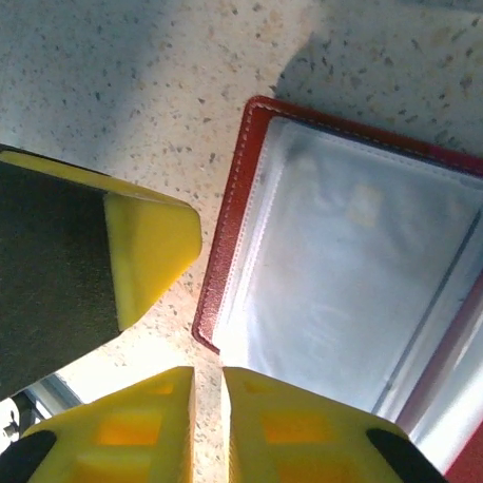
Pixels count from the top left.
(1) gripper moves left: farther from the top pocket near <359, 283>?
Solution: Yep.
(2) Would a 1 centimeter forward shift leave the gripper's fingertips short of the top pocket near <359, 283>?
Solution: Yep.
(3) right or left: to end up in the horizontal centre of the frame, which way does the slit near <426, 312> move?
Solution: Left.
